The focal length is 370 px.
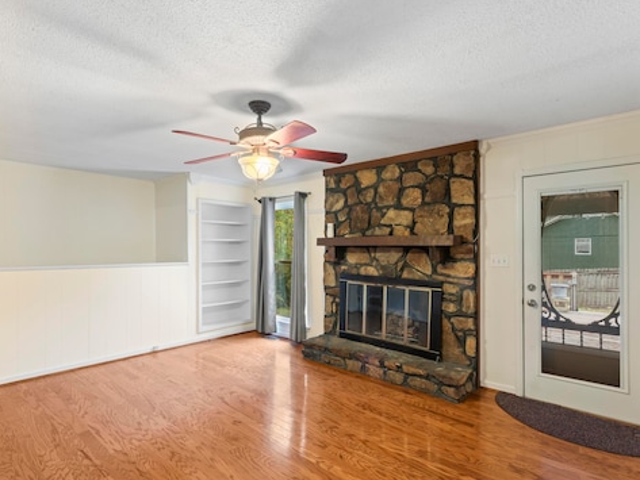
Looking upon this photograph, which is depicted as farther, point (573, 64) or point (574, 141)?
point (574, 141)

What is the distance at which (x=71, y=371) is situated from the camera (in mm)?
4163

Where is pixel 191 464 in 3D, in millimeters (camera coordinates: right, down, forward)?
(-850, 1477, 2436)

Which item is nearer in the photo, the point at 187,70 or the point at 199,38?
the point at 199,38

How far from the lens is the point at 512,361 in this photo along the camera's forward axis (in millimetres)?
3733

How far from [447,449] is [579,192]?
8.03 ft

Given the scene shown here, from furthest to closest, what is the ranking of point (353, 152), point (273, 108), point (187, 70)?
point (353, 152), point (273, 108), point (187, 70)

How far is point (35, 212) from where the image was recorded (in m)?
4.83

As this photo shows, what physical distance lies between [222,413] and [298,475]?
1.09m

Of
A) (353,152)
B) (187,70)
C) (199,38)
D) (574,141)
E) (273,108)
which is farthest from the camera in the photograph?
(353,152)

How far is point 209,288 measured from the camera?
5.86 metres

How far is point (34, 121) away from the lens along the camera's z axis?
3075 mm

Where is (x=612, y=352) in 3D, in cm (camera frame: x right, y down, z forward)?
(243, 94, 324)

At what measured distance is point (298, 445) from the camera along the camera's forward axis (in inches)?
106

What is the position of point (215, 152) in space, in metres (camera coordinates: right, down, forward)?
(-1.19, -1.00, 4.19)

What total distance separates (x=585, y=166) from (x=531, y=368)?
1.88 metres

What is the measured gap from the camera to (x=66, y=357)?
4.18 m

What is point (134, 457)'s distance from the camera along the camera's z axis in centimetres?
250

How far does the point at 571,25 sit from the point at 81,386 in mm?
4828

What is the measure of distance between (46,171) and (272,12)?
4752 millimetres

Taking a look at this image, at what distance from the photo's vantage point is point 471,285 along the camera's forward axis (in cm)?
389

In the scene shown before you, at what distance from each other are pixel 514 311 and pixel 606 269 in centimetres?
82

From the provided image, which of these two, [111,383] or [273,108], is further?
[111,383]
